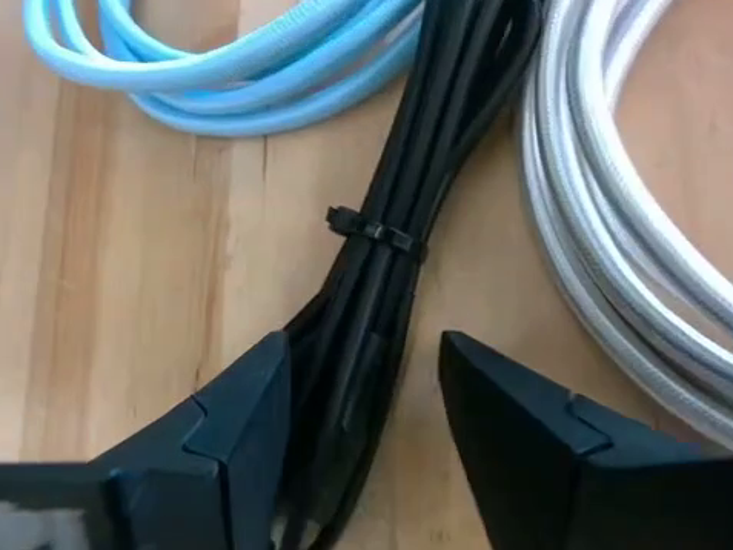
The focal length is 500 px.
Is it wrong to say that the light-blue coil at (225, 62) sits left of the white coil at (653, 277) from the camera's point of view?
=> no
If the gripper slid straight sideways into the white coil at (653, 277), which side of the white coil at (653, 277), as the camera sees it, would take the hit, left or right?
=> left
